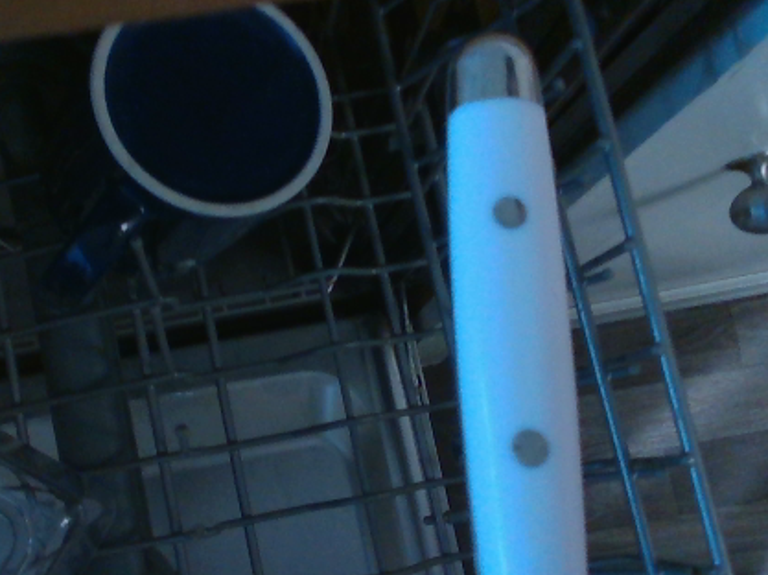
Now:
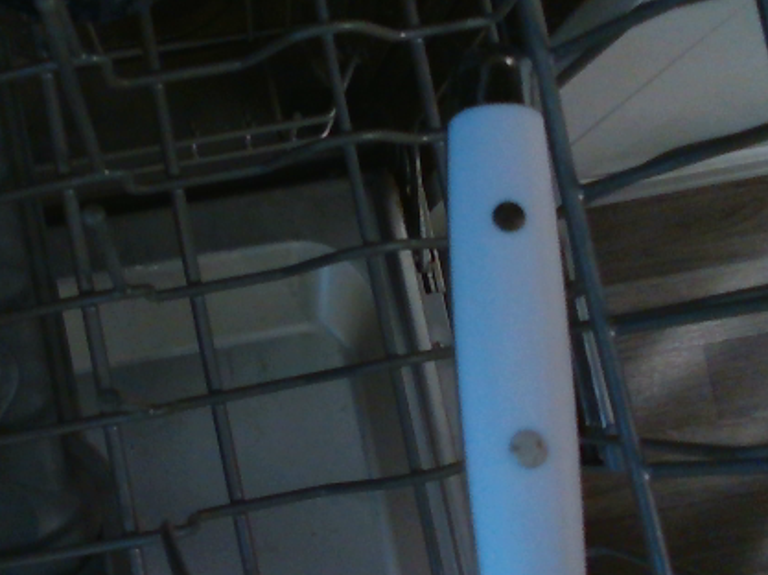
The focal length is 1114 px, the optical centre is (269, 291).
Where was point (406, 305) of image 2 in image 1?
[388, 428]
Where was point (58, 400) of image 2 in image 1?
[139, 523]
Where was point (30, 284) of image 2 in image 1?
[122, 445]
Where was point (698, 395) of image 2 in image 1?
[660, 494]
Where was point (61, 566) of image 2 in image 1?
out of view
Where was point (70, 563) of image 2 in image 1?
out of view
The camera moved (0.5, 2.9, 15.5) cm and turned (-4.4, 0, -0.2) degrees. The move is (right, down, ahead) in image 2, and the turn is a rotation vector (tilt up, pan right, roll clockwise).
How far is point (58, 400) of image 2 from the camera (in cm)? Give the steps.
Match in image 1: (139, 523)
Lens distortion: small
Corrected for the turn = (139, 523) rotated by (4.4, 0, 0.2) degrees = (140, 435)
Shift in x = 140 - 58 = 82 px
Pixels from centre = 140 - 269 = -129 px
Depth = (focal length × move right - pixels from centre × move ahead) / shift = (1114 × 0.5 - (-129) × 15.5) / 82 = (557 - (-1999.5)) / 82 = 2556.5 / 82 = 31.2 cm
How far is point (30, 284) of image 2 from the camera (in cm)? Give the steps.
Match in image 1: (122, 445)
Lens distortion: small
Corrected for the turn = (122, 445) rotated by (4.4, 0, 0.2) degrees = (123, 358)
Shift in x = 123 - 30 = 93 px
Pixels from centre = 123 - 269 = -146 px
Depth = (focal length × move right - pixels from centre × move ahead) / shift = (1114 × 0.5 - (-146) × 15.5) / 93 = (557 - (-2263)) / 93 = 2820 / 93 = 30.3 cm
